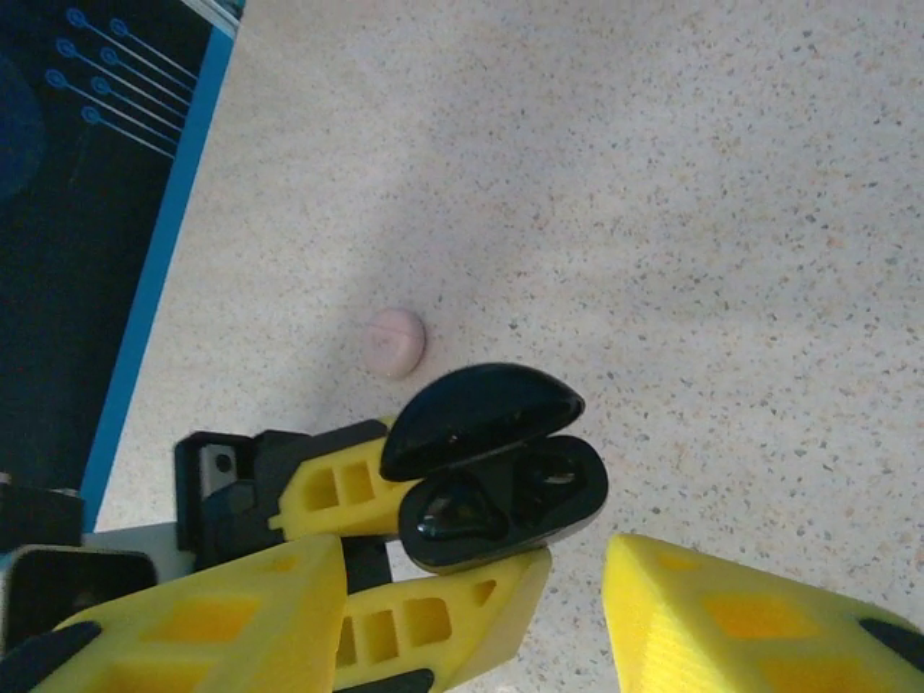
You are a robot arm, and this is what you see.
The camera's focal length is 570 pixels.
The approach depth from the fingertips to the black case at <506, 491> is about 3.2 cm.
